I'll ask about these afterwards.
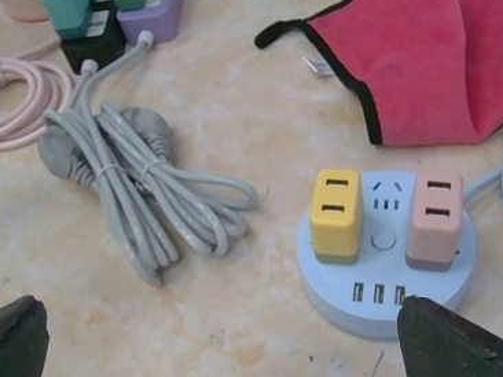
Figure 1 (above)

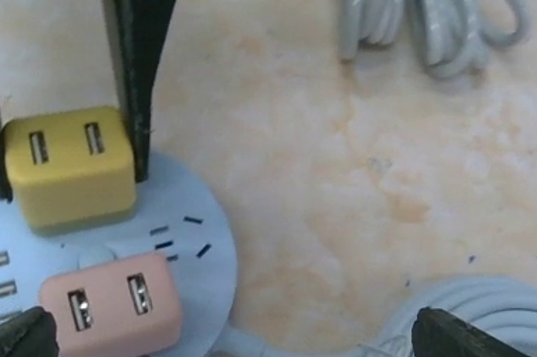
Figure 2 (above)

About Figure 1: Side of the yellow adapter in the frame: right.
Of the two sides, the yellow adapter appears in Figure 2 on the left.
